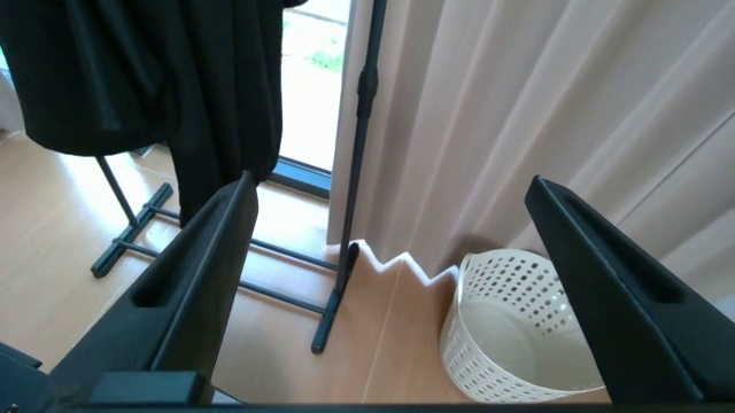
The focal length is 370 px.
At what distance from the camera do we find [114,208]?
127.9 centimetres

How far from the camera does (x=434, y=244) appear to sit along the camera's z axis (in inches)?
47.54

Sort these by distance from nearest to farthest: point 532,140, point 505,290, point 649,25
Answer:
1. point 649,25
2. point 532,140
3. point 505,290

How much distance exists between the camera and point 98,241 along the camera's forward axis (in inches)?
46.88

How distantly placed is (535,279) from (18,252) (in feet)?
5.237

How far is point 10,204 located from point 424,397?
1483 mm

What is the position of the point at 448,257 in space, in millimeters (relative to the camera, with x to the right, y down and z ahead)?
(263, 162, 1216)

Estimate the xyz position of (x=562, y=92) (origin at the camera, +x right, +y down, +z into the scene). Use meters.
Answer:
(0.390, -0.233, 0.741)

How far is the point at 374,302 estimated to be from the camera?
1205 mm

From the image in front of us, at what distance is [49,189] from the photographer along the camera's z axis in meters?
1.288

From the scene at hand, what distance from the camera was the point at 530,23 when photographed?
67.2cm

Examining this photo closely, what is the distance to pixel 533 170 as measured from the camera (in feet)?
3.011

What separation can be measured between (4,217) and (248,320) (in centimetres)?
89.6

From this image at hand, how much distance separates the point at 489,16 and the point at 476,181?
40.9cm

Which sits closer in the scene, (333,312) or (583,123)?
(583,123)

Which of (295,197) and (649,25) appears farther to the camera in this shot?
(295,197)

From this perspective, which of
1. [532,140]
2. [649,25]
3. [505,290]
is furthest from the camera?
[505,290]

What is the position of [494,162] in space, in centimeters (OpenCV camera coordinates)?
(30.7, -11.2, 90.3)

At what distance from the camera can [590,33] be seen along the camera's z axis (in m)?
0.639

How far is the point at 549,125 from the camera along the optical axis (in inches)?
31.95

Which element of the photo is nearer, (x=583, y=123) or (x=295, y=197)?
(x=583, y=123)

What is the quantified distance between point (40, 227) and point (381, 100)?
3.921 feet

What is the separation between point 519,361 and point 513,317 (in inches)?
5.45
